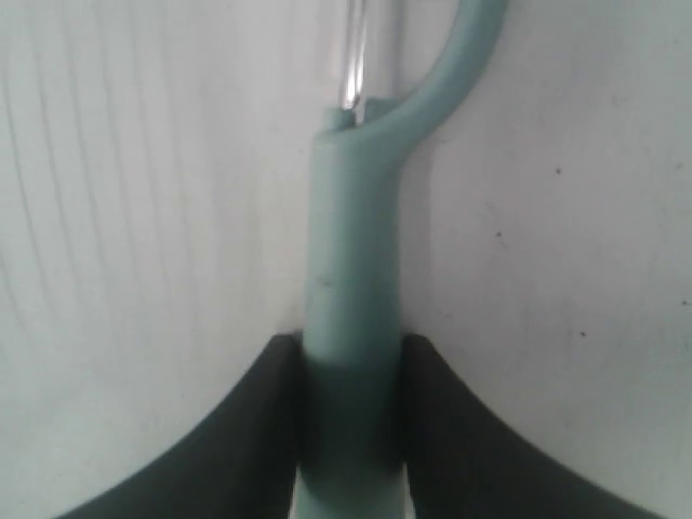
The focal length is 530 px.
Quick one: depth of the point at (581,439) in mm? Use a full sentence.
The point at (581,439) lies at roughly 126 mm from the camera.
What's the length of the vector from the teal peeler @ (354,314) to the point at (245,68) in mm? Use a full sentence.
Taking depth into account, the teal peeler @ (354,314) and the point at (245,68) are 52 mm apart.
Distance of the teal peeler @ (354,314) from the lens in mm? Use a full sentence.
The teal peeler @ (354,314) has a depth from the camera of 108 mm.
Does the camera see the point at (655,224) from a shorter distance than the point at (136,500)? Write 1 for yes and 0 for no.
0
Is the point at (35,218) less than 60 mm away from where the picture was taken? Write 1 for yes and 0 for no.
0
